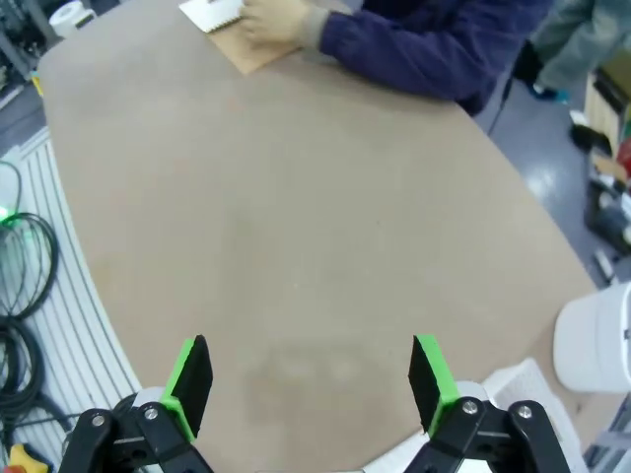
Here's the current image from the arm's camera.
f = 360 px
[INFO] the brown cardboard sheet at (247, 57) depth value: 529 millimetres
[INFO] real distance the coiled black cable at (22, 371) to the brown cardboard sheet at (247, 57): 724 millimetres
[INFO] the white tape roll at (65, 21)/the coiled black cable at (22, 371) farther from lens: The white tape roll
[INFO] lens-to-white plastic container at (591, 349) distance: 318 millimetres
